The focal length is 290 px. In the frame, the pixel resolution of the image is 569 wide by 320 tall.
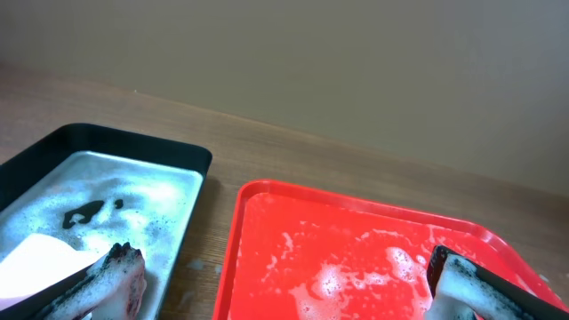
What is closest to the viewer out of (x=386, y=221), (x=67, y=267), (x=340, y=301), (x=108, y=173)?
(x=67, y=267)

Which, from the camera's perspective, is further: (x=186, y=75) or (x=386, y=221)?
(x=186, y=75)

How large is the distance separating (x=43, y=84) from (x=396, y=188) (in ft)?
2.152

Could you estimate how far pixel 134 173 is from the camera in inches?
14.44

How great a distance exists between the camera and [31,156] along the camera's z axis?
0.998ft

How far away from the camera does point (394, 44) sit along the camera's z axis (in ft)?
1.767

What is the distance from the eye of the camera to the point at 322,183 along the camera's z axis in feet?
1.541

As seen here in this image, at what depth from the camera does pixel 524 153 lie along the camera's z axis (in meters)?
0.661

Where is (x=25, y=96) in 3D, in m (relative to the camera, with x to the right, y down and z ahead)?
(-0.417, -0.104, 0.458)

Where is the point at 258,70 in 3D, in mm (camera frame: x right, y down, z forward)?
(-52, -176, 561)

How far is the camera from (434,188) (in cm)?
55.9

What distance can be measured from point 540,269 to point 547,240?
120 mm

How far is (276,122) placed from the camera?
0.615m

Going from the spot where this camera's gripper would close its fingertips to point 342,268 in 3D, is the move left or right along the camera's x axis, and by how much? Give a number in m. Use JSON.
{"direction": "right", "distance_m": 0.066}

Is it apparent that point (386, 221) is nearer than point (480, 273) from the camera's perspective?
No

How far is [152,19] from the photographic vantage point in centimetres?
51.2

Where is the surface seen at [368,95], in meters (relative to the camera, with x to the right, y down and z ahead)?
(0.170, -0.134, 0.588)

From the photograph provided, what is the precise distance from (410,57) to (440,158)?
25.4 cm

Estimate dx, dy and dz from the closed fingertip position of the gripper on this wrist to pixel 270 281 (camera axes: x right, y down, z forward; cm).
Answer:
(-1.3, 8.5, 18.9)

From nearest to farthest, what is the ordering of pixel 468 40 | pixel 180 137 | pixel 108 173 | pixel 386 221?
pixel 108 173 → pixel 386 221 → pixel 180 137 → pixel 468 40

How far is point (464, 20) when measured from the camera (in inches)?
20.48

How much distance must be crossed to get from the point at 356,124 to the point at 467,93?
0.756ft

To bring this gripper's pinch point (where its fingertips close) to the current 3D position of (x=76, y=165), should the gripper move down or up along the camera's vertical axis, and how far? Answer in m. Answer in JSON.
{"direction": "up", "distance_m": 0.028}

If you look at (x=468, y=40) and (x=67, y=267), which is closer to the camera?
(x=67, y=267)

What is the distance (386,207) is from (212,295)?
0.922ft

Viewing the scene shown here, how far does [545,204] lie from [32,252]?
2.915 feet

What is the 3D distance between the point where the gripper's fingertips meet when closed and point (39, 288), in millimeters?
237
